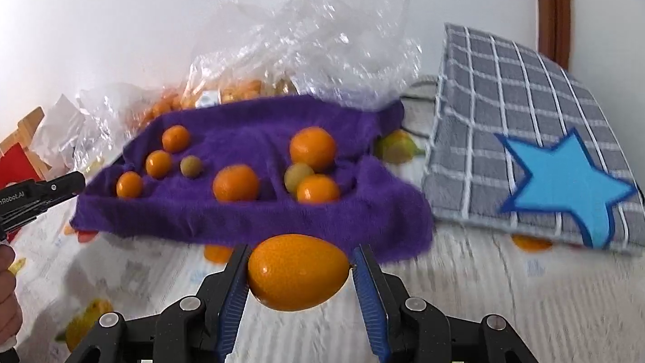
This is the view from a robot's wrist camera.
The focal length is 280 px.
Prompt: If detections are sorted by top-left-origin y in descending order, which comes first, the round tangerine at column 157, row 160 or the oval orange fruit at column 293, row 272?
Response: the oval orange fruit

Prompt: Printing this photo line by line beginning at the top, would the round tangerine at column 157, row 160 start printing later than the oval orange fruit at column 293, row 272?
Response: no

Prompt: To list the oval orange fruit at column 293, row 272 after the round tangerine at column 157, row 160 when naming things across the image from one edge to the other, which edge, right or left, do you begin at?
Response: left

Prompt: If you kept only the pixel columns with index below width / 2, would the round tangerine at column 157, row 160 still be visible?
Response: yes

